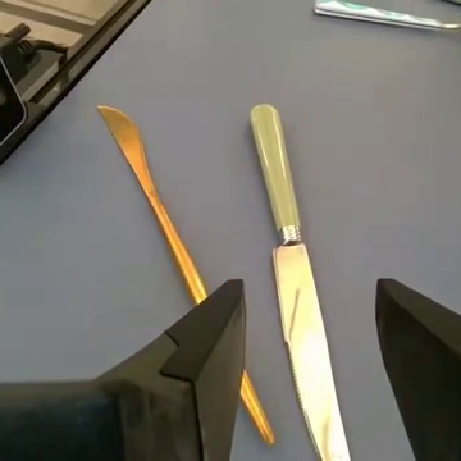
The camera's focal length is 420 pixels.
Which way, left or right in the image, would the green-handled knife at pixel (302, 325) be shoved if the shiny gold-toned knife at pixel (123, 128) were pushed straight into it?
right
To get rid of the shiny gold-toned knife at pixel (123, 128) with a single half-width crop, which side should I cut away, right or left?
left
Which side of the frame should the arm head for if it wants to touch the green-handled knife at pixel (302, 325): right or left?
right
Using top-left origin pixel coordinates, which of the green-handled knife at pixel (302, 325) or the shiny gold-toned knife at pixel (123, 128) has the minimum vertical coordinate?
the shiny gold-toned knife
